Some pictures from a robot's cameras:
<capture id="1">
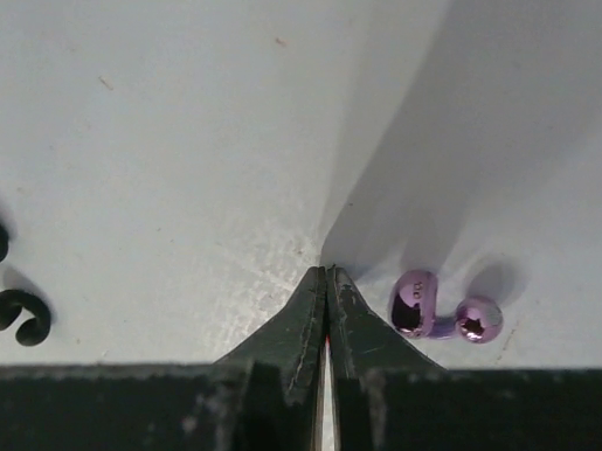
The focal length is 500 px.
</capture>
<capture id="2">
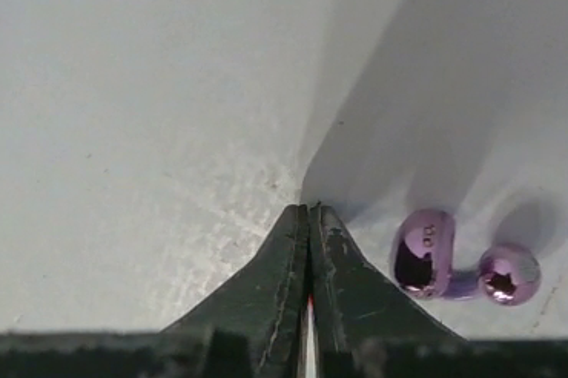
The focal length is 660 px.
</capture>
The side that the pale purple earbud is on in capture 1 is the right.
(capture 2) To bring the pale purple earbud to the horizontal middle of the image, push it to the left.
